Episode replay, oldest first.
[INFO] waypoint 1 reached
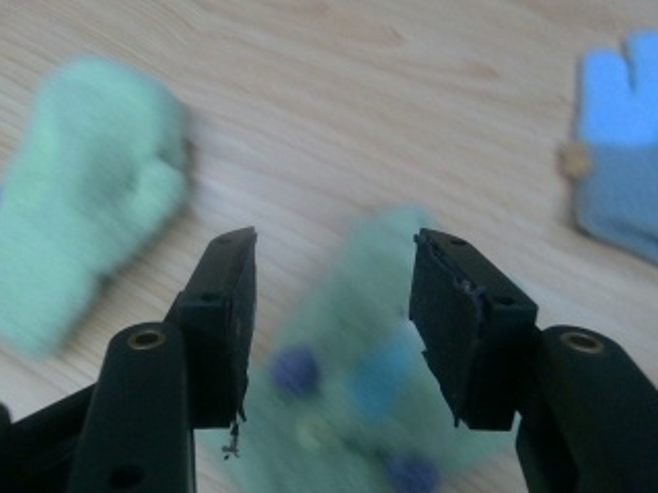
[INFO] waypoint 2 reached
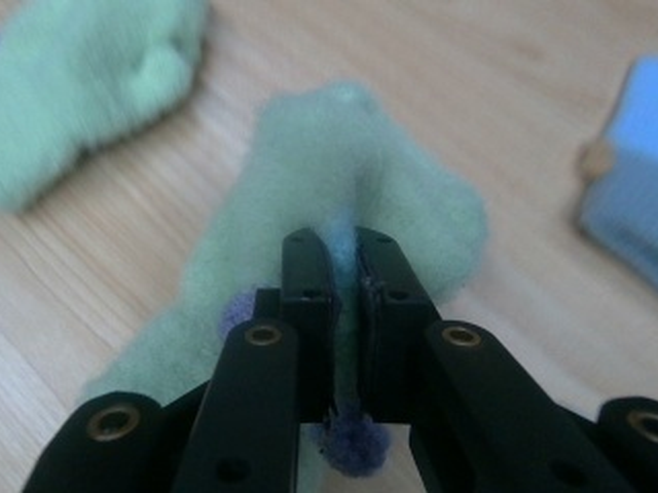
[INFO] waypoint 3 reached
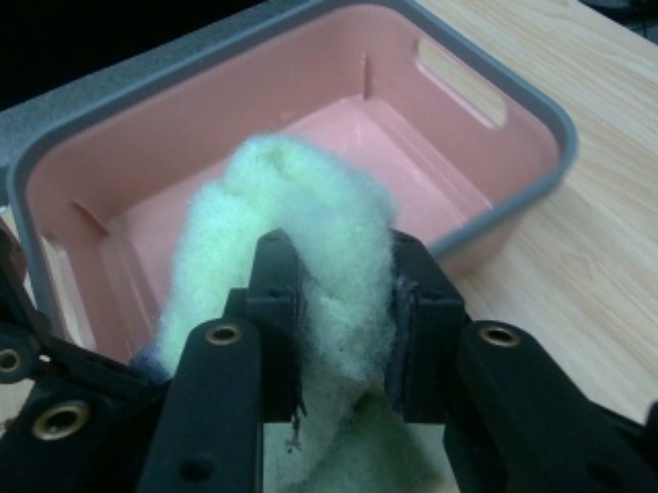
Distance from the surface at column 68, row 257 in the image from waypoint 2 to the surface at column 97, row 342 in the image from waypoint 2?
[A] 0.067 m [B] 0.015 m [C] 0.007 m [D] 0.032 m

[D]

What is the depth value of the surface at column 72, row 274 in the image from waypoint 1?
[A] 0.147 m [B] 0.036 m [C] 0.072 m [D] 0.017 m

[A]

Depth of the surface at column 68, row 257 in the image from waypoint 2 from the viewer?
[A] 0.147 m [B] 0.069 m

[A]

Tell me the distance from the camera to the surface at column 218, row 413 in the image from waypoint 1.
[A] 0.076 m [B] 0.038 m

[A]

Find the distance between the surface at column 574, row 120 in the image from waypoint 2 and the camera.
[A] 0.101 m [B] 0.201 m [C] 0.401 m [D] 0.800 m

[B]

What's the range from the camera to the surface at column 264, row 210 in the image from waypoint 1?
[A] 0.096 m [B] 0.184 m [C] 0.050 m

[B]

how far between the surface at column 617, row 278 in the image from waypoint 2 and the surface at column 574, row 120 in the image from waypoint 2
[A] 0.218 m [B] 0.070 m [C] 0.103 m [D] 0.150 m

[B]

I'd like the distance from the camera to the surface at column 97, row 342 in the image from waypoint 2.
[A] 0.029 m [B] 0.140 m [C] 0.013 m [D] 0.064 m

[B]

